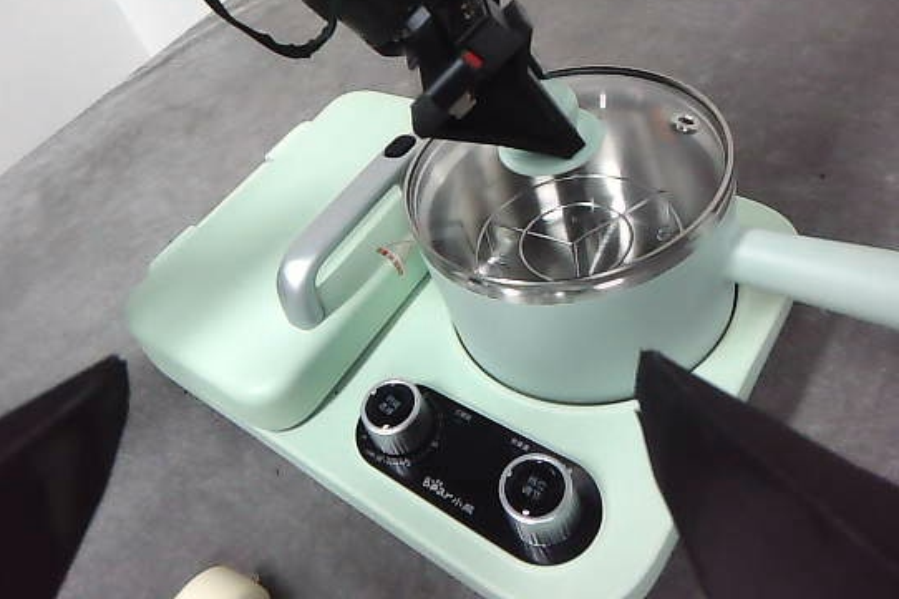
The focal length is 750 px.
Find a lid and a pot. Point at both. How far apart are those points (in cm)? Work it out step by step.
Lid: at (521, 233), depth ~ 38.0 cm
Pot: at (639, 287), depth ~ 31.5 cm
Gap across the image ~ 4.2 cm
Depth gap = 38.0 - 31.5 = 6.5 cm
Total distance = sqrt(gap across the image**2 + depth gap**2) = sqrt(4.2**2 + 6.5**2) = 7.7 cm
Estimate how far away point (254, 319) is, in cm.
44.0
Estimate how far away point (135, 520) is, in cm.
47.4
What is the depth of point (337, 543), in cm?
41.8
